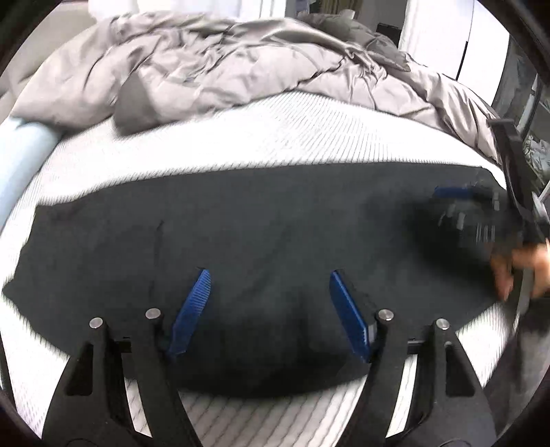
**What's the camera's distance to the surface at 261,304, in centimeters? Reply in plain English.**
The range from the camera to the surface at 261,304 is 15.0 cm.

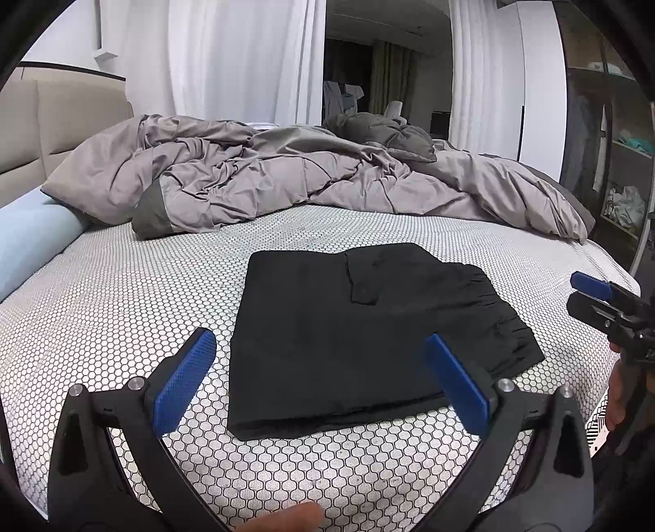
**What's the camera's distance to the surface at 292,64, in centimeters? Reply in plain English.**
The range from the camera to the surface at 292,64 is 122.4 cm.

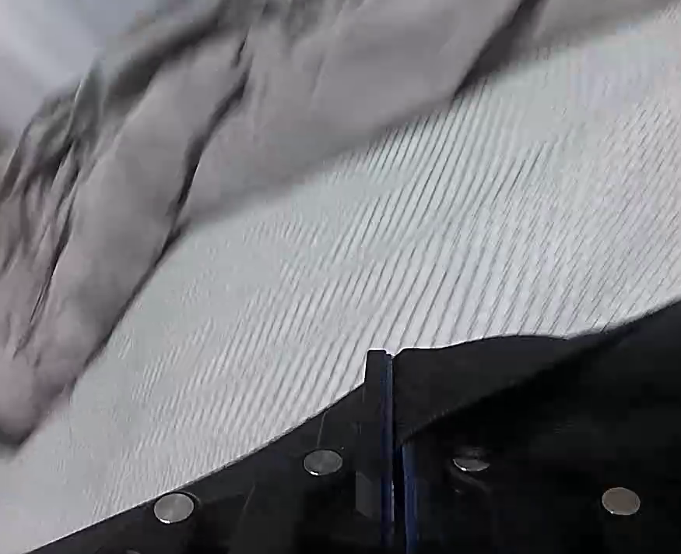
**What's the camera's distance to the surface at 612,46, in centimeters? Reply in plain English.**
The range from the camera to the surface at 612,46 is 26.2 cm.

